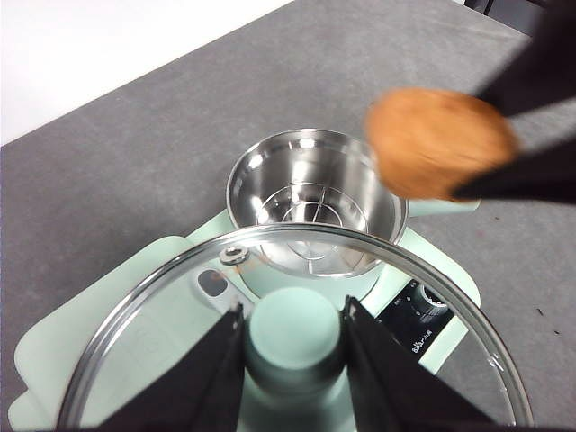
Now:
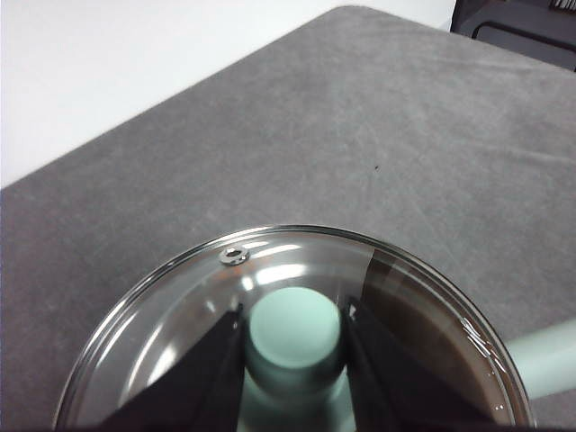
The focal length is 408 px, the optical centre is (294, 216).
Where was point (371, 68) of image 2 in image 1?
[381, 25]
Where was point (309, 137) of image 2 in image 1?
[325, 76]
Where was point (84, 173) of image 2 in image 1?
[163, 87]
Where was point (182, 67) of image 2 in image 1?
[233, 12]
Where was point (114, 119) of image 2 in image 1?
[182, 49]
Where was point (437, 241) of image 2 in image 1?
hidden
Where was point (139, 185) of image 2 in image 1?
[202, 100]
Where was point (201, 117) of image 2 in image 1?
[245, 53]
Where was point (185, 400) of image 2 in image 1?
on the gripper
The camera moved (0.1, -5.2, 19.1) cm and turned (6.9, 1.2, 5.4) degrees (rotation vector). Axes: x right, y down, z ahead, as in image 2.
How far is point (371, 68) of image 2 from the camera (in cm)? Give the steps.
Same point in image 1: (381, 25)
Lens distortion: small
With the camera's turn undone = (381, 25) rotated by (-6.9, -1.2, -5.4) degrees = (353, 76)
Shift in x = 353 - 371 = -18 px
Pixels from centre = 353 - 294 = 59 px
Depth = (focal length × move right - pixels from centre × move ahead) / shift = (408 × 0.1 - 59 × 19.1) / (-18) = (40.8 - 1126.9) / (-18) = -1086.1 / (-18) = 60.3 cm
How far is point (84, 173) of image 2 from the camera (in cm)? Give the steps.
Same point in image 1: (163, 87)
Lens distortion: small
With the camera's turn undone = (163, 87) rotated by (-6.9, -1.2, -5.4) degrees = (148, 151)
Shift in x = 148 - 84 = 64 px
Pixels from centre = 148 - 294 = -146 px
Depth = (focal length × move right - pixels from centre × move ahead) / shift = (408 × 0.1 - (-146) × 19.1) / 64 = (40.8 - (-2788.6)) / 64 = 2829.4 / 64 = 44.2 cm
